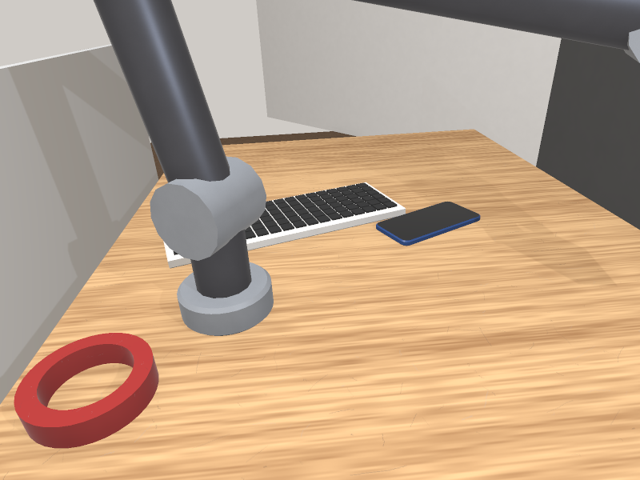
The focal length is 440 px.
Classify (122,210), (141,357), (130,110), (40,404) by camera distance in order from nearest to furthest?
(40,404) < (141,357) < (122,210) < (130,110)

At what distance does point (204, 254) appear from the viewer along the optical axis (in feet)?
1.323

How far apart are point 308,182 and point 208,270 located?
0.433 meters

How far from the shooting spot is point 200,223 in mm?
388

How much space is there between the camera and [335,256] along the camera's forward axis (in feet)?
1.906

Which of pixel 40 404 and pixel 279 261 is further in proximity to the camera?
pixel 279 261

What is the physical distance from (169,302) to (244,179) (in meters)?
0.184

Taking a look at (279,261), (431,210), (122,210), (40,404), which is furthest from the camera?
(122,210)

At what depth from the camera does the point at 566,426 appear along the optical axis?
337 mm

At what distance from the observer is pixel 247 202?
1.379ft

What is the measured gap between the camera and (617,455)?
1.028 ft

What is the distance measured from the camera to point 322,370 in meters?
0.399

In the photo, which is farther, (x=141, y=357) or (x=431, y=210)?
(x=431, y=210)

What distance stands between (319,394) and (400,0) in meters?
0.332

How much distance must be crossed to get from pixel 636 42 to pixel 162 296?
522mm

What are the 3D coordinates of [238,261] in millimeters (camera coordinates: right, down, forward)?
(-82, 21, 440)

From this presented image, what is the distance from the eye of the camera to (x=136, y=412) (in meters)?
0.360

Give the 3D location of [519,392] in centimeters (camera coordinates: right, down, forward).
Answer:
(16.8, 12.8, 36.7)

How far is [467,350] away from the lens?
41.5 cm

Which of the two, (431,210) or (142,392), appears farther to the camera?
(431,210)

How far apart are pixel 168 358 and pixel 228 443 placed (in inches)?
4.80

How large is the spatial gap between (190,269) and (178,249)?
159 mm

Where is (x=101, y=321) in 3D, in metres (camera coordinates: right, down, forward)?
(-0.240, 0.089, 0.478)
